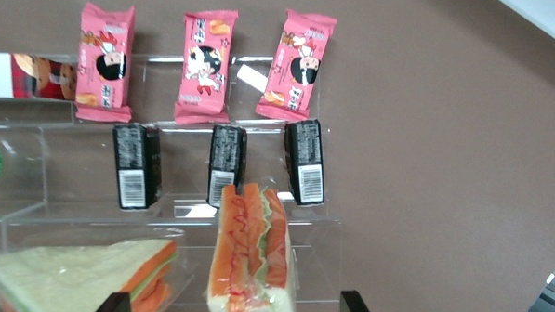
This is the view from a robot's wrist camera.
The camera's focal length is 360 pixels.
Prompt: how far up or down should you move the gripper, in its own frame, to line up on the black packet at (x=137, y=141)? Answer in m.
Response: up by 0.060

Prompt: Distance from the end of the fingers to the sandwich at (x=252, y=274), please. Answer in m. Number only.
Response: 0.057

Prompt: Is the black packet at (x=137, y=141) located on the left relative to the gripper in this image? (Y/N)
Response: Y

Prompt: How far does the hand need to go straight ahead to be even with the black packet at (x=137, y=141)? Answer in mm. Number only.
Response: 155

